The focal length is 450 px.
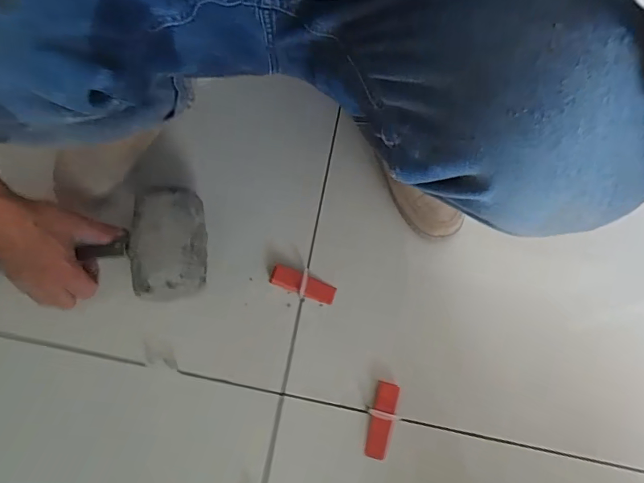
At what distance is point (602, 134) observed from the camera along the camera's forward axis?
18.6 cm

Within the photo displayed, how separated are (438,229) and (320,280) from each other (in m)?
0.146

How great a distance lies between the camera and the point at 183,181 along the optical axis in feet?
1.678

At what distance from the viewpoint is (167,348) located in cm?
46.8

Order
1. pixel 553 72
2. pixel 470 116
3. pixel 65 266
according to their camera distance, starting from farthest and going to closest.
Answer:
pixel 65 266 > pixel 470 116 > pixel 553 72

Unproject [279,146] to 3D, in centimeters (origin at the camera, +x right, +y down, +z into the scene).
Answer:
(-5.5, -12.1, 57.6)

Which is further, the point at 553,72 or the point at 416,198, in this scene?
the point at 416,198

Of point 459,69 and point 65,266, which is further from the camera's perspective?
point 65,266

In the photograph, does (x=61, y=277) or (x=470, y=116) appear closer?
(x=470, y=116)

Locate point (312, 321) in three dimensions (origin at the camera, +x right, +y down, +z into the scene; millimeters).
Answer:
(-11, 88, 492)

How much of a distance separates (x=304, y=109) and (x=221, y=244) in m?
0.210

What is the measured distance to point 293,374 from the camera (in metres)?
0.469

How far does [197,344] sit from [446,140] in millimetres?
357

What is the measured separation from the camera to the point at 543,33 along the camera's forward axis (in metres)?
0.190

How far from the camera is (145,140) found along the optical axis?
1.688 ft

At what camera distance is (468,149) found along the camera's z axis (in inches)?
8.23

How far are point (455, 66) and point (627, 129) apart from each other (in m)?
0.075

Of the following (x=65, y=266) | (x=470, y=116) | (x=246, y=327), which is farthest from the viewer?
(x=246, y=327)

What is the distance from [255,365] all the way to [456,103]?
34.7 cm

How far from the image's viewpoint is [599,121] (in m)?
0.184

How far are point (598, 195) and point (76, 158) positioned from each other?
1.561 ft

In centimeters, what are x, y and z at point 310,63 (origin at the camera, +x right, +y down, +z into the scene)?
(-1.0, -14.3, 36.1)

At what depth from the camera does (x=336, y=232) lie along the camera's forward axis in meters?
0.527
